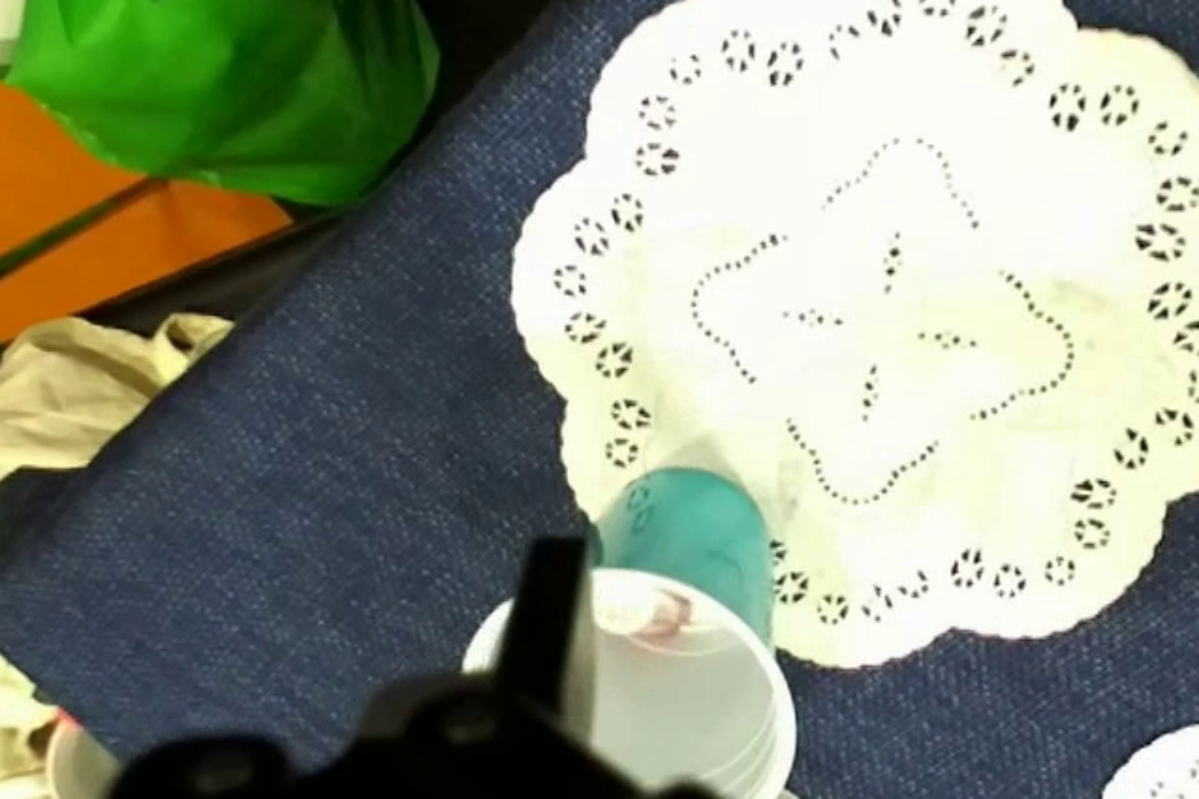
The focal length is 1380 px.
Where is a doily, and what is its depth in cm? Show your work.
Pixel: (886, 292)
Endpoints: (596, 88), (1184, 492)
Size in the image = sqrt((1184 - 596)^2 + (492 - 88)^2) = 713 px
Real size ≈ 23.8 cm
Distance from the camera = focal length * real size / size in the image = 1380 * 23.8 / 713 = 46.1 cm
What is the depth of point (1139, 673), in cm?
49.5
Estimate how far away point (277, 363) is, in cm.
49.5
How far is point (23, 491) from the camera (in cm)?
57.5
